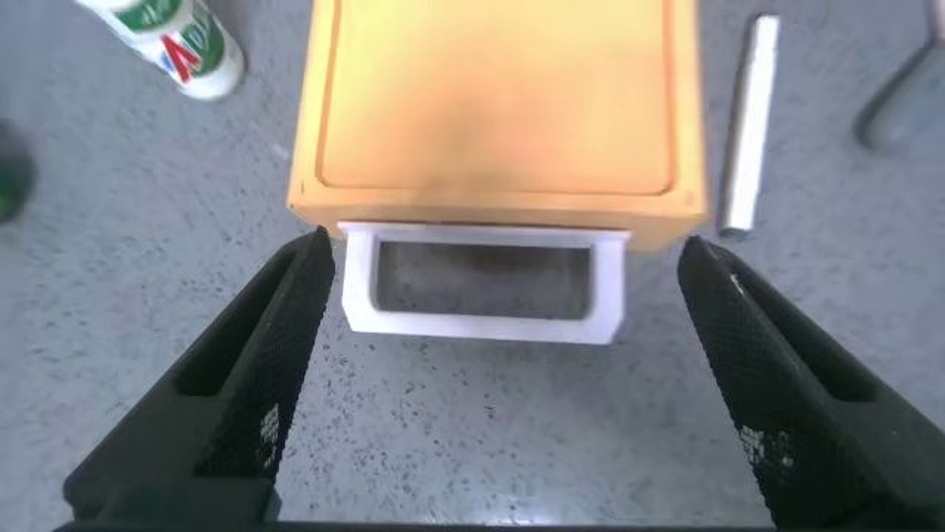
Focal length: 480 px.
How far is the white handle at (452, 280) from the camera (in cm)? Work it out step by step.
Real size ≈ 14.4 cm
Opposite edges: (345, 275), (624, 288)
Size in pixels = sqrt((624 - 345)^2 + (288 - 275)^2) = 279 px
Distance = focal length * real size / size in pixels = 480 * 14.4 / 279 = 24.8 cm
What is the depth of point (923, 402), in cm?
26.3
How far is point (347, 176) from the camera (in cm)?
23.0
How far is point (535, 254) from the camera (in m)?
0.291
